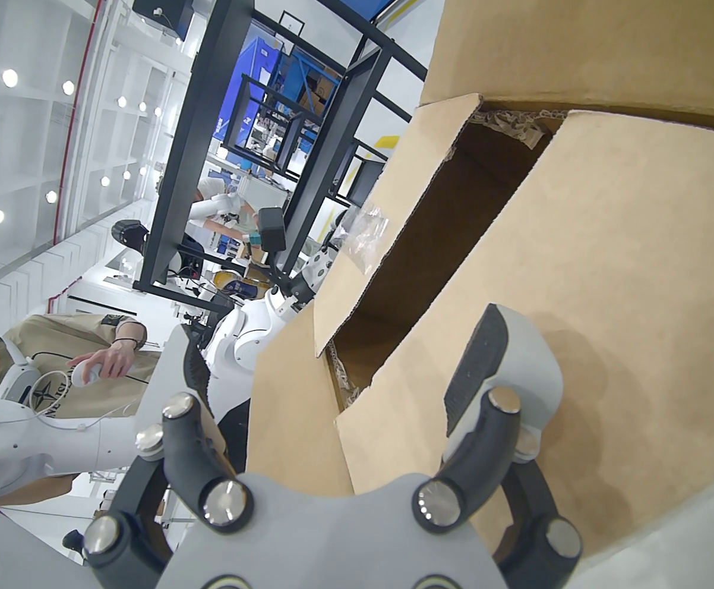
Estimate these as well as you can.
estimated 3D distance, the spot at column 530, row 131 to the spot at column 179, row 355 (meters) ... 0.215
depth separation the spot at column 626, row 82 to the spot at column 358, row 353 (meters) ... 0.181
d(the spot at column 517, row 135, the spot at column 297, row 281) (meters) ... 0.316
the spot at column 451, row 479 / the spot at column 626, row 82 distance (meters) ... 0.164
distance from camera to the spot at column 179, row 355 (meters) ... 0.094
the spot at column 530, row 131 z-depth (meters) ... 0.167
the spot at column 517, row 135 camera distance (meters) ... 0.179
